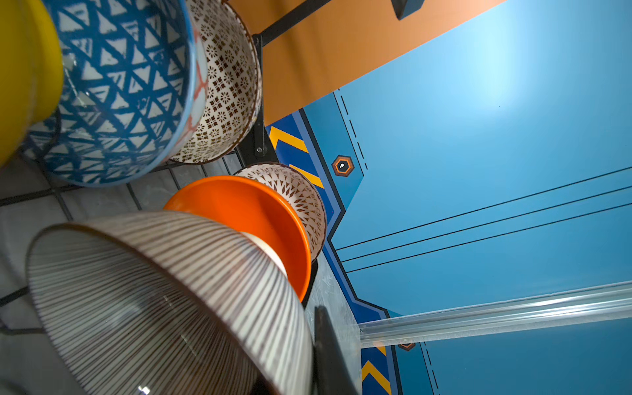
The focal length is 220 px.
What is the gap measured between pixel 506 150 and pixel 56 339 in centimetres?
58.3

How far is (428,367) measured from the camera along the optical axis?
0.53 meters

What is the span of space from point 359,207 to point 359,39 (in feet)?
1.00

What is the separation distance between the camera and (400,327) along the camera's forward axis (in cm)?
60.4

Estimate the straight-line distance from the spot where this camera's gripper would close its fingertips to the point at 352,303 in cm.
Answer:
60.0

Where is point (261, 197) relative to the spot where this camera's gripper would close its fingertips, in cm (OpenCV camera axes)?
(-3.5, -4.8, 6.5)

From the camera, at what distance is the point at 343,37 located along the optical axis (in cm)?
38.0

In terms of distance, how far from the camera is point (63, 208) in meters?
0.13

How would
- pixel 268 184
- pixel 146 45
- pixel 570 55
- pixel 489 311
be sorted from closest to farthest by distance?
pixel 146 45
pixel 268 184
pixel 570 55
pixel 489 311

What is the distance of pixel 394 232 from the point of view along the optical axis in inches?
20.31

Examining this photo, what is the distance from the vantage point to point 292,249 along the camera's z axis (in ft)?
0.53

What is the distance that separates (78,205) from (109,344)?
86 millimetres

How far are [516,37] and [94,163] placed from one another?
1.772 feet

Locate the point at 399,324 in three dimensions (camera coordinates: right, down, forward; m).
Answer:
(0.247, 0.337, 0.608)

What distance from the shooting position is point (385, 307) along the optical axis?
0.61 meters

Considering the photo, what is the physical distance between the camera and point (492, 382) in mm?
458

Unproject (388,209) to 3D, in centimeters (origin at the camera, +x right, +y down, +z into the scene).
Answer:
(17.8, 3.4, 49.6)

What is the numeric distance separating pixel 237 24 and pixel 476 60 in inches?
15.71

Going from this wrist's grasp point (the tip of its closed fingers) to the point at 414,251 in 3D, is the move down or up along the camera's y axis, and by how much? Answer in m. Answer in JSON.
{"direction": "down", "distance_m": 0.079}

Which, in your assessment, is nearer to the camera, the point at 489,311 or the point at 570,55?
the point at 570,55

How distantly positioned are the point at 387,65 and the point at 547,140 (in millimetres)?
312

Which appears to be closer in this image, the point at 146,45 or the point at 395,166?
the point at 146,45

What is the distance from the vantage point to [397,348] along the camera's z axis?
588 millimetres

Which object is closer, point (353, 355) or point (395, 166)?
point (395, 166)

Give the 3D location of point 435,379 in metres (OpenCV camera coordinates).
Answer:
(0.289, 0.396, 0.503)

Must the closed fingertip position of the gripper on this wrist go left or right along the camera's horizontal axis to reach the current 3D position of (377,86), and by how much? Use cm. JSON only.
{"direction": "right", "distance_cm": 12.4}

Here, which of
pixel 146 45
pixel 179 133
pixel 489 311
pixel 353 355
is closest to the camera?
pixel 179 133
